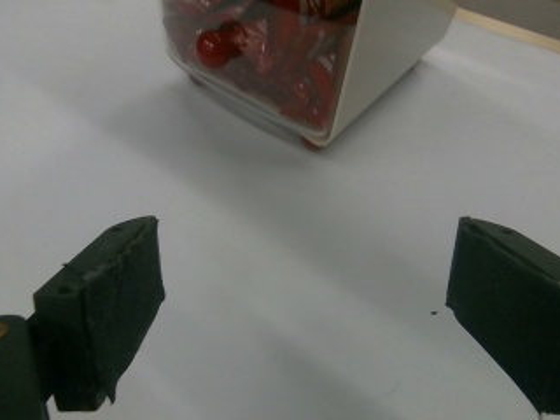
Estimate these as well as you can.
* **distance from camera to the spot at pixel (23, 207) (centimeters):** 17.9
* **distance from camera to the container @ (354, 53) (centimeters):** 16.2
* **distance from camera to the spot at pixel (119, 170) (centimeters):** 19.8
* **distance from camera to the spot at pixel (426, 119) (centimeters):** 24.4
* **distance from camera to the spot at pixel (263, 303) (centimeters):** 16.1
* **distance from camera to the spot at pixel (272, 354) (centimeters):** 14.9
